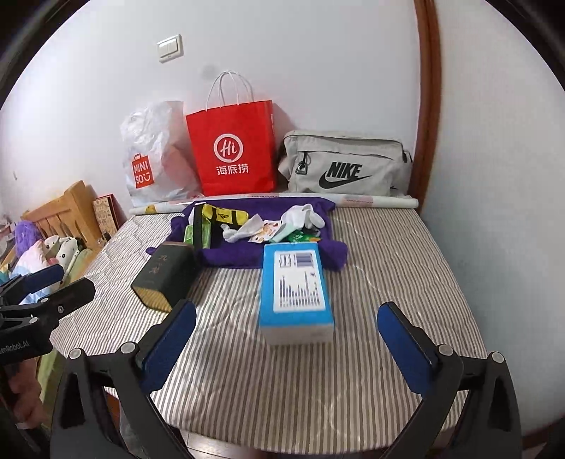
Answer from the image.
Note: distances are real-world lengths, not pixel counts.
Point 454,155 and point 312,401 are 67.0cm apart.
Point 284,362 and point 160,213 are 57.7cm apart.
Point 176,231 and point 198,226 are 7.0cm apart.
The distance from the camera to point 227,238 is 44.6cm.
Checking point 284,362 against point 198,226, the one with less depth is point 284,362.
